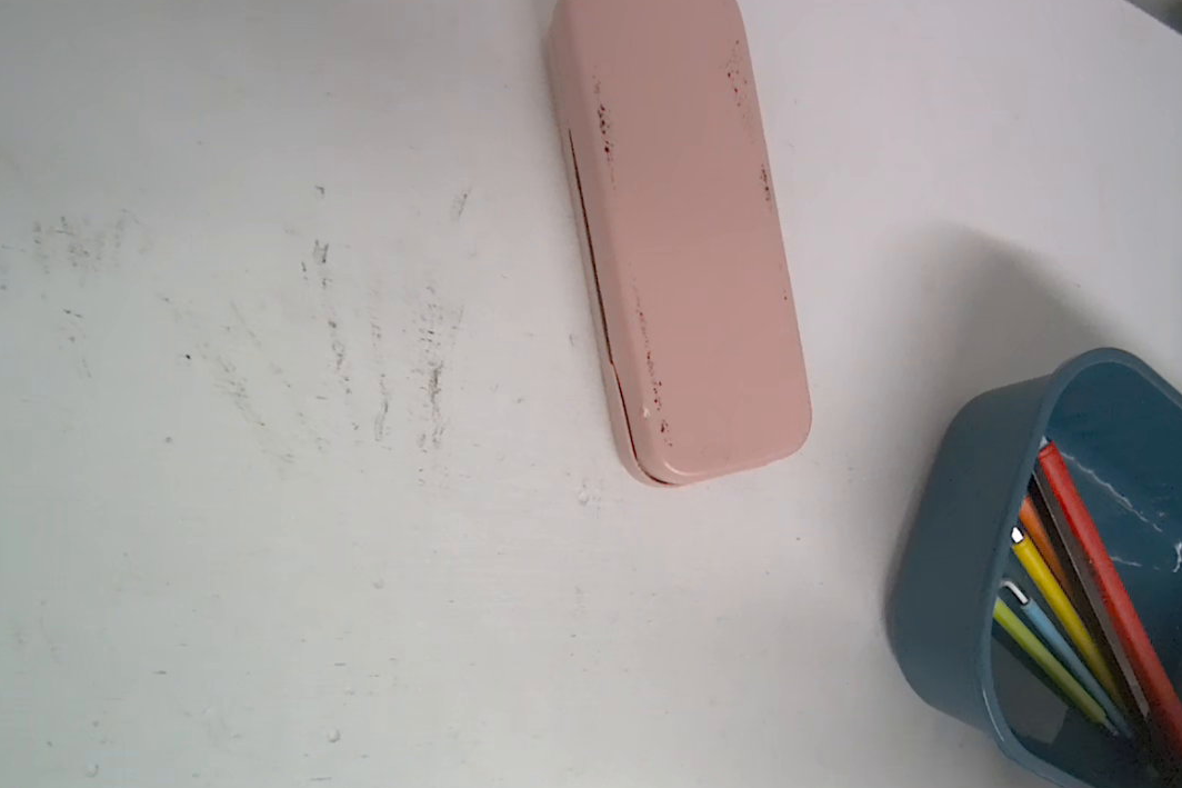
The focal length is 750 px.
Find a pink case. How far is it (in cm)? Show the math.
Pixel: (652, 63)
Opposite edges: (584, 237), (775, 203)
Apparent size = √((775 − 584)² + (237 − 203)²) = 194 px
True size ≈ 7.2 cm
Distance = focal length × true size ÷ apparent size = 750 × 7.2 ÷ 194 = 27.8 cm
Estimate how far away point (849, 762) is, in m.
0.325
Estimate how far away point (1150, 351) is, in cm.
42.6
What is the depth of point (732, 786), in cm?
29.8
